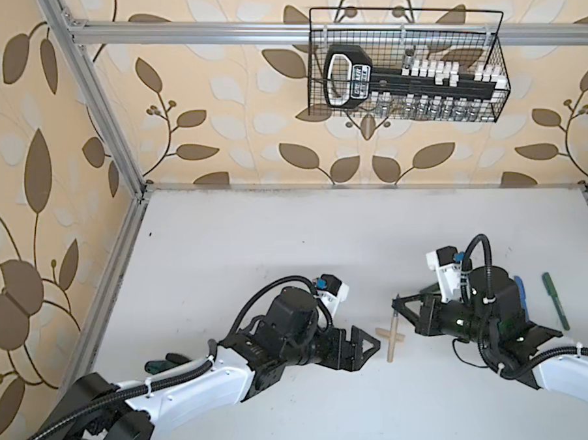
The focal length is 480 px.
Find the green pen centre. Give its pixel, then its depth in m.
(546, 278), 1.046 m
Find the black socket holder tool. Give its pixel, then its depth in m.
(349, 79), 0.848 m
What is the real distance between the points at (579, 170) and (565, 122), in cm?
16.8
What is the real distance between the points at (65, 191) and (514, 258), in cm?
96.9
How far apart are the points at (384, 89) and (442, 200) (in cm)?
43.1
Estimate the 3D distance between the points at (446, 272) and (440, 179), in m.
0.491
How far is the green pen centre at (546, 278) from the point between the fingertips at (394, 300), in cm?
40.5
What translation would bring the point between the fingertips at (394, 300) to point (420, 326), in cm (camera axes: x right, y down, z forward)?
2.9, 2.8, -9.6
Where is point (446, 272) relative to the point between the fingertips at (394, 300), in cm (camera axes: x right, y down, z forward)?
7.7, -5.5, -6.3
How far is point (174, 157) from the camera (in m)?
1.194
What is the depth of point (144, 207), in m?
1.202
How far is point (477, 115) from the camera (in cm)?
89.8
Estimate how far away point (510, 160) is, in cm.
118.4
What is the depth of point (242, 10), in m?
0.916
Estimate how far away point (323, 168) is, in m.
1.221
